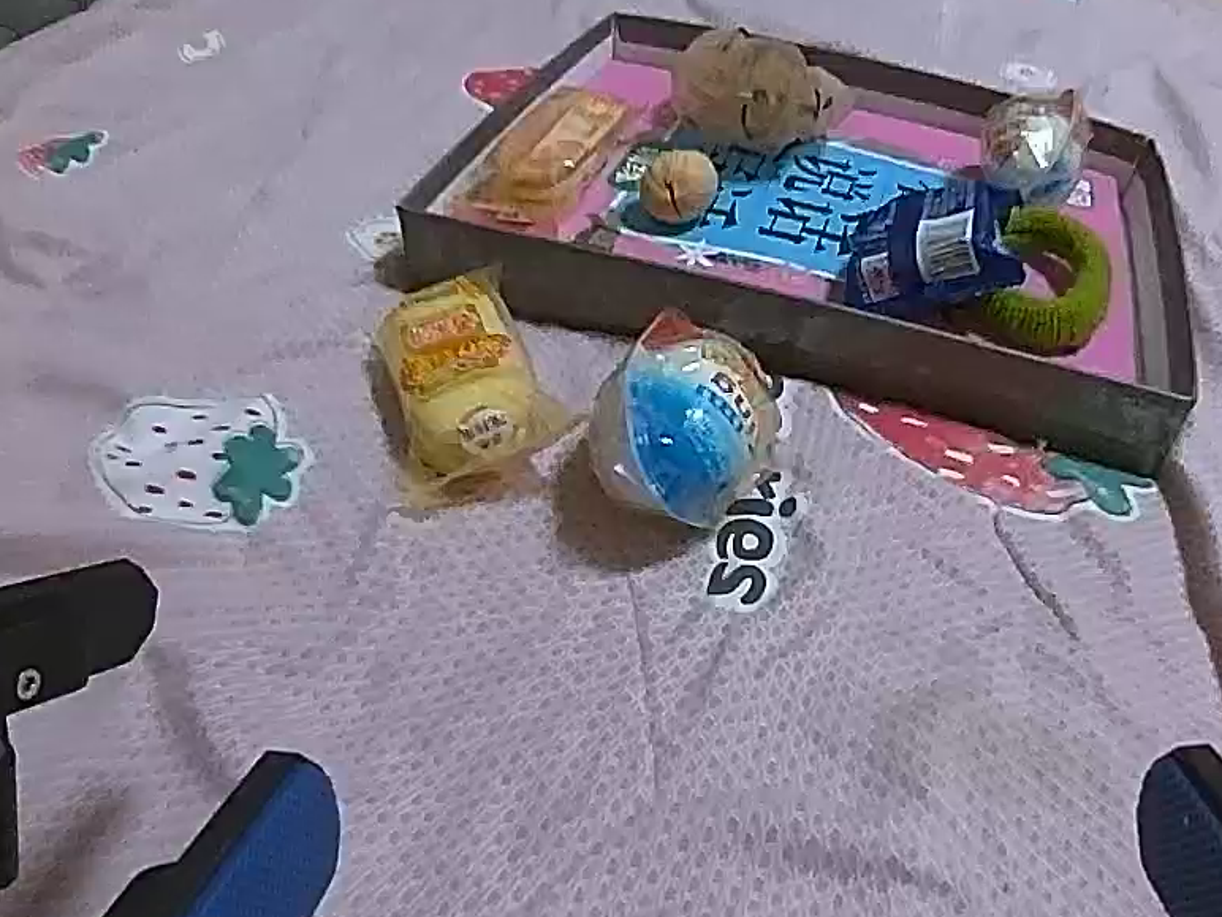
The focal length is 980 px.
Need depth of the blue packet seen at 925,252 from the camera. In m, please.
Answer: 0.350 metres
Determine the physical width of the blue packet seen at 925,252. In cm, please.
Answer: 6.1 centimetres
